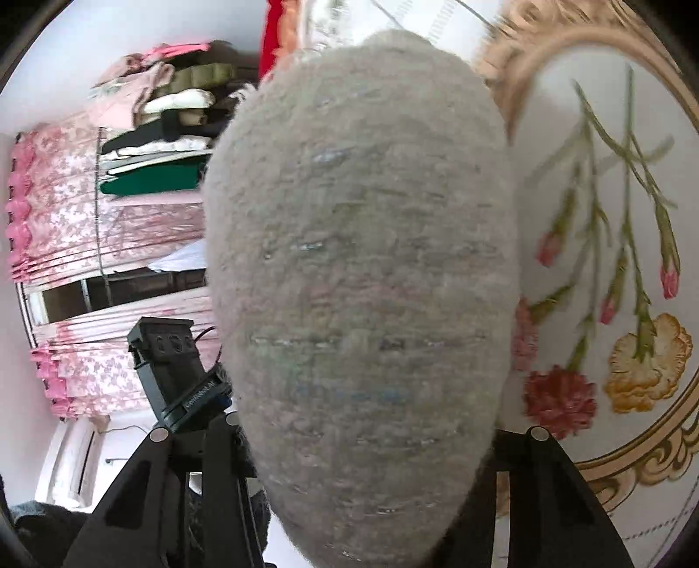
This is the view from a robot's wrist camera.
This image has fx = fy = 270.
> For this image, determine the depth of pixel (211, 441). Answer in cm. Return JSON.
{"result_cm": 7.3}
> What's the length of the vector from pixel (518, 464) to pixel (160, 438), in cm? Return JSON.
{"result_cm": 12.5}
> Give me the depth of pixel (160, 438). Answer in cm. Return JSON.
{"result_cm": 7.0}
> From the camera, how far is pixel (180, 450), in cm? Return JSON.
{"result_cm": 7.0}
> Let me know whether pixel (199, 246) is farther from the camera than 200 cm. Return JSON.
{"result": false}
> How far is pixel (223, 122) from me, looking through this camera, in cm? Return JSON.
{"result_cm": 110.3}
